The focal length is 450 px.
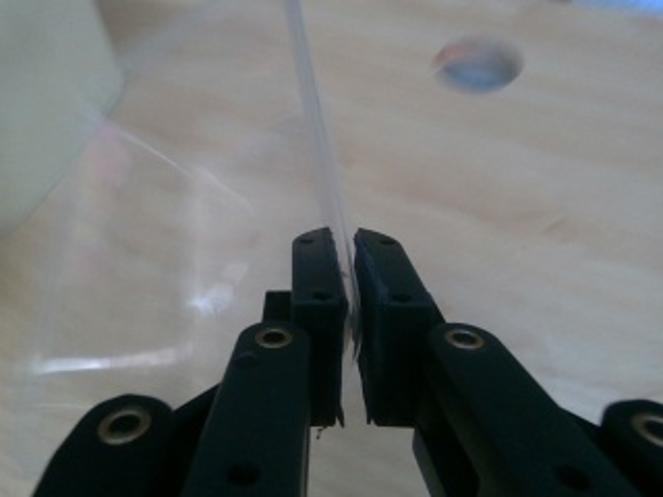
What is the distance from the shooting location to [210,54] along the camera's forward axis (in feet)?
0.921

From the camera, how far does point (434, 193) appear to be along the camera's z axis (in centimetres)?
22.4

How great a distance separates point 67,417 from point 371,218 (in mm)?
156

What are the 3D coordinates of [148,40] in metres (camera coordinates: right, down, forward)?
(-0.122, -0.139, 0.291)

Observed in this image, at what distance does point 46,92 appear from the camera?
21.4 cm

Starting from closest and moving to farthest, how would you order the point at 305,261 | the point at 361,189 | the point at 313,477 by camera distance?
the point at 305,261 → the point at 313,477 → the point at 361,189

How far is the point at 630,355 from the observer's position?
183 mm

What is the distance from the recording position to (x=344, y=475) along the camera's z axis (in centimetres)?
16.2

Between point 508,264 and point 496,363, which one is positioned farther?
point 508,264

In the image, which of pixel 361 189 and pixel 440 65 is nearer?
pixel 361 189

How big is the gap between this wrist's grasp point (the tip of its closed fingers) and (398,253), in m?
0.021

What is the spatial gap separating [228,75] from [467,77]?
0.141 meters

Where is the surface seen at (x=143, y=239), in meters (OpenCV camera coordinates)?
(-0.091, -0.005, 0.213)

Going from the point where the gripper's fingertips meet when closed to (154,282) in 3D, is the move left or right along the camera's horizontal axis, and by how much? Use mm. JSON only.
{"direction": "left", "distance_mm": 81}

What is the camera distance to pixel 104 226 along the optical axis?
0.217m

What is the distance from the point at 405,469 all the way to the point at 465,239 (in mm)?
102

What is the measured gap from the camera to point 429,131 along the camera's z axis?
244 millimetres

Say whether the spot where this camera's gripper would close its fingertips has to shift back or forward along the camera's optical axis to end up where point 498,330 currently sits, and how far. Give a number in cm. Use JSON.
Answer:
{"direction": "forward", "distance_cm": 7.6}

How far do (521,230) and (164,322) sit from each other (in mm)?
165

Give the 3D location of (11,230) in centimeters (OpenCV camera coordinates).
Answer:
(-16.3, -0.9, 21.6)

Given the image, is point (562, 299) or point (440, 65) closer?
point (562, 299)

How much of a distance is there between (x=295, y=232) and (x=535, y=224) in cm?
11.1

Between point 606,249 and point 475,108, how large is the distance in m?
0.099

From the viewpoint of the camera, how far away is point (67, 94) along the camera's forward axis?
8.95 inches

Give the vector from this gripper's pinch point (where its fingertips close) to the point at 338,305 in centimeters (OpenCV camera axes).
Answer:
(0.1, 0.4, -3.3)

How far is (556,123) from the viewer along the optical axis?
245 mm

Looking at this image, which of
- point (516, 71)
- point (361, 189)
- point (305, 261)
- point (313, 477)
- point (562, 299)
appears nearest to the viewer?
point (305, 261)
